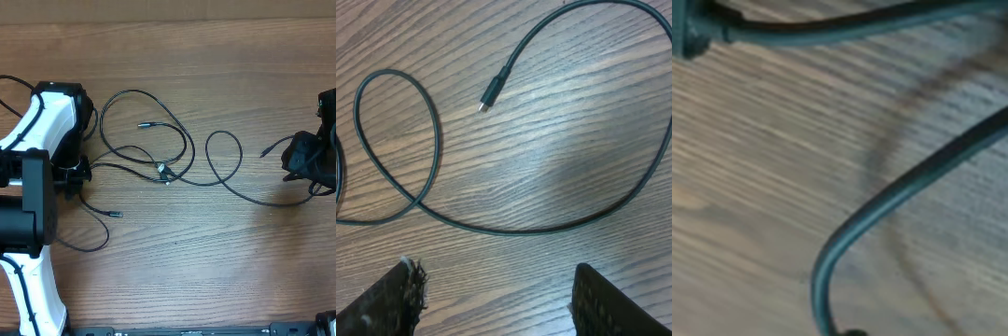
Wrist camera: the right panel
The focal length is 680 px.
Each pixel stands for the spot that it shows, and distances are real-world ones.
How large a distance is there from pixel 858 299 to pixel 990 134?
9.0 centimetres

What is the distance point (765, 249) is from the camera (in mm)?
183

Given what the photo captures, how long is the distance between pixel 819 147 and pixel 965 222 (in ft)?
0.104

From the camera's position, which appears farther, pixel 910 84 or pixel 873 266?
pixel 873 266

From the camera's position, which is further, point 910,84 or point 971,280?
point 971,280

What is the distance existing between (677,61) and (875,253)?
0.059 metres

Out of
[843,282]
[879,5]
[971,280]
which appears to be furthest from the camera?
[843,282]

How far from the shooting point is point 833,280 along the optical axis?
17.8cm

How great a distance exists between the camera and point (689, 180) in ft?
0.569

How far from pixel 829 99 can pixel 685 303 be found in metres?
0.153

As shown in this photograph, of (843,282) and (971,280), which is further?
(843,282)

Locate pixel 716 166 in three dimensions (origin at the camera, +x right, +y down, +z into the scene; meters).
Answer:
(-0.027, -0.001, 0.161)

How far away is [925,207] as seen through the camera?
0.132 meters

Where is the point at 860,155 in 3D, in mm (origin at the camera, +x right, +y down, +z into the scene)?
(4, -2, 129)

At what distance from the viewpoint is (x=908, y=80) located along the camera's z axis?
0.106 m

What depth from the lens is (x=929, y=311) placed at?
0.166 metres

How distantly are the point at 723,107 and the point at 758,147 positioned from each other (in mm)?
11

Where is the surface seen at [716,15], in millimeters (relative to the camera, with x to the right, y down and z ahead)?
(-19, -24, 111)

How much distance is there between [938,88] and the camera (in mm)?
104

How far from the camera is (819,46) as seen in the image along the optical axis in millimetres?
111

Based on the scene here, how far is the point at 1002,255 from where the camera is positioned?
13.2 cm

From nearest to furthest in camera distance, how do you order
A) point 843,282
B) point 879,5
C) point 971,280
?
point 879,5 < point 971,280 < point 843,282

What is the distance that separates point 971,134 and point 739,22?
41 mm
